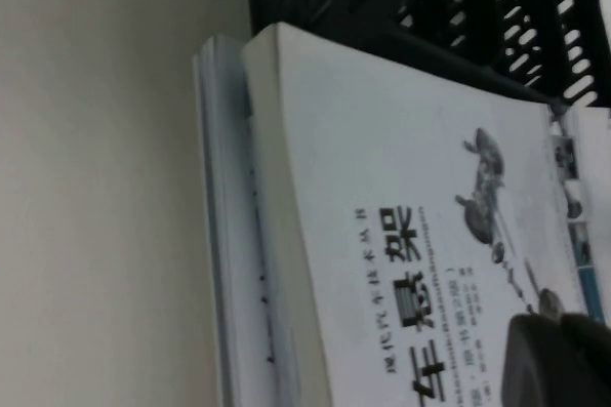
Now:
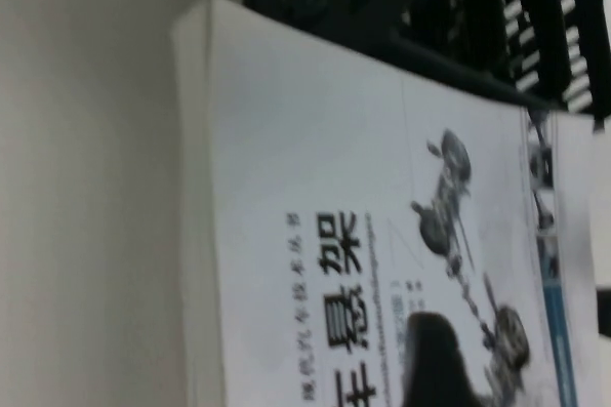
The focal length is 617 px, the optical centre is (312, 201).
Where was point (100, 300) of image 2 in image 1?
[149, 308]
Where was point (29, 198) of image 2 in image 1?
[83, 210]
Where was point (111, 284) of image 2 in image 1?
[158, 292]
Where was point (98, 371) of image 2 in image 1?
[147, 376]
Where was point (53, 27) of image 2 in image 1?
[104, 54]
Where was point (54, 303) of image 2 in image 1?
[107, 309]
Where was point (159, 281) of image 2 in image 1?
[203, 291]
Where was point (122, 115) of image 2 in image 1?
[167, 134]
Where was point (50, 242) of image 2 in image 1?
[103, 251]
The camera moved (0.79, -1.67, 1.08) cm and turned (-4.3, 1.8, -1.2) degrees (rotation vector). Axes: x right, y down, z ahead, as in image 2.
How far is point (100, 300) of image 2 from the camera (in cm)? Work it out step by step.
Match in image 1: (149, 308)
Lens distortion: small
Without the rotation = (149, 308) rotated by (4.3, -1.8, 1.2) degrees = (128, 258)
Disparity in y = 258 - 300 = -42 px
Pixels from centre = 258 - 201 = 57 px
Depth = (focal length * move down - pixels from centre * move ahead) / disparity = (617 * (-1.67) - 57 * 1.08) / (-42) = (-1030.39 - 61.56) / (-42) = -1091.95 / (-42) = 26.0 cm
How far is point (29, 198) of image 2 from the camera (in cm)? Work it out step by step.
Match in image 1: (83, 210)
Lens distortion: small
Without the rotation = (83, 210) rotated by (4.3, -1.8, 1.2) degrees = (61, 158)
Disparity in y = 158 - 198 = -40 px
Pixels from centre = 158 - 201 = -43 px
Depth = (focal length * move down - pixels from centre * move ahead) / disparity = (617 * (-1.67) - (-43) * 1.08) / (-40) = (-1030.39 - (-46.44)) / (-40) = -983.95 / (-40) = 24.6 cm
